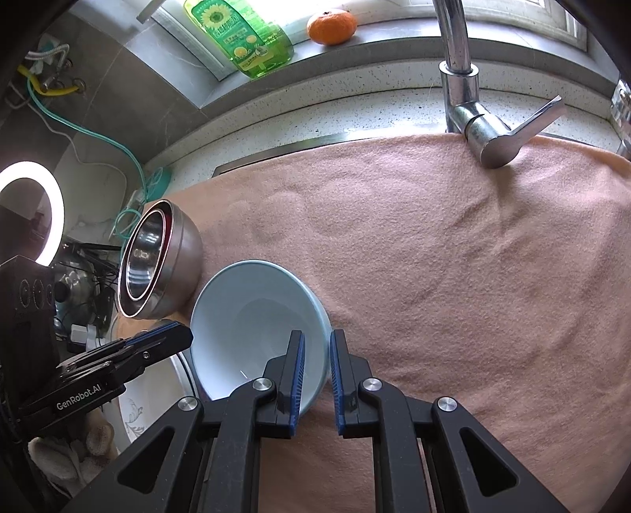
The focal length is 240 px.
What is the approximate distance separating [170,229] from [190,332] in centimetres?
11.7

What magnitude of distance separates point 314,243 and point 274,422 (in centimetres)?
16.7

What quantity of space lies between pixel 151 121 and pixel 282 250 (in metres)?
0.512

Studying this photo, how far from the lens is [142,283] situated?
0.255 meters

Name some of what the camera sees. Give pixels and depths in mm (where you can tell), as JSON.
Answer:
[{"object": "ring light", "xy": [56, 205]}, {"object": "green soap bottle", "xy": [240, 35]}, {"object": "chrome faucet", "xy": [461, 79]}, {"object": "light blue bowl", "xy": [252, 311], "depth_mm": 172}, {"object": "orange", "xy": [331, 26]}]

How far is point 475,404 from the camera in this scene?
124 mm

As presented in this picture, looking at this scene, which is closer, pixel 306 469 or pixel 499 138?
pixel 499 138

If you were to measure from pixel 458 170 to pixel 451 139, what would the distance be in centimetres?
3.9

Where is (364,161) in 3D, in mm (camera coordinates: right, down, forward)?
(47, -111, 218)

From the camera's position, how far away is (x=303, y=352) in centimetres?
10.4

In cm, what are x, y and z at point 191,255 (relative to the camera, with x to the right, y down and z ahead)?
(-13.1, -2.0, 23.0)

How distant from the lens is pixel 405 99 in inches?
10.35

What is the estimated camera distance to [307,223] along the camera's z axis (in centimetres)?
22.3

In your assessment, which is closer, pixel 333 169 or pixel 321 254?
pixel 321 254

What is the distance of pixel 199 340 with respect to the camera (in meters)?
0.164

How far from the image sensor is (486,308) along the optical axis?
13.9 centimetres

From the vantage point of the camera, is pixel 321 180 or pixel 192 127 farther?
pixel 192 127

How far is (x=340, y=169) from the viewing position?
22.7 centimetres
